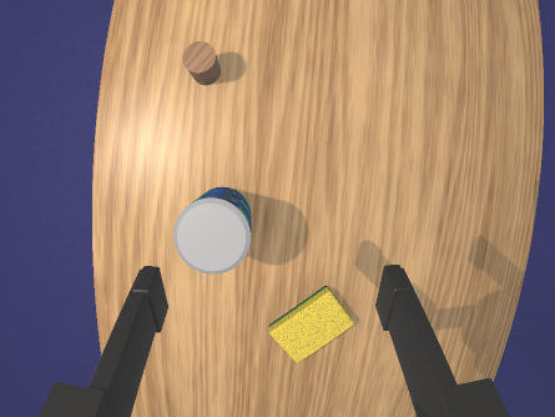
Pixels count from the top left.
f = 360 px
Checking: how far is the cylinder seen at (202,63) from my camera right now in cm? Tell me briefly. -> I'd say 32.6 cm.
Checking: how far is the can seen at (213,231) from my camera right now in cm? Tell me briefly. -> I'd say 29.0 cm.
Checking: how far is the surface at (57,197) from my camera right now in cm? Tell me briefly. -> I'd say 118.3 cm.
